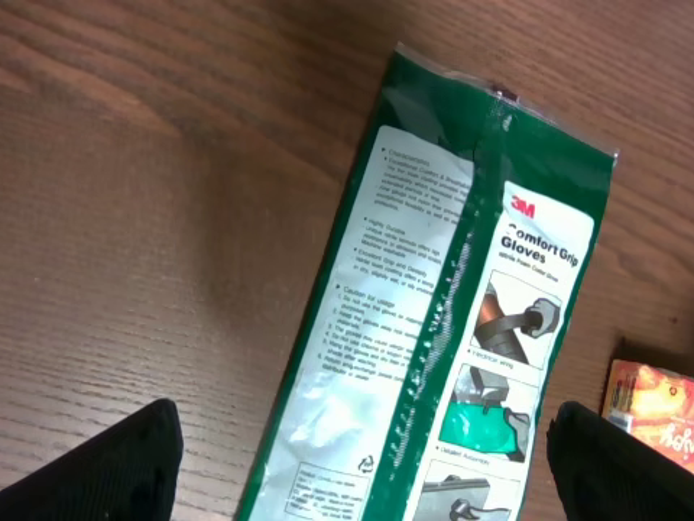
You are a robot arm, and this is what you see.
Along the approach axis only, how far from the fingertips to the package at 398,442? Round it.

9 centimetres.

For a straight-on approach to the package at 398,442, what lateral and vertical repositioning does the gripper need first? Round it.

2 centimetres right; 10 centimetres down.

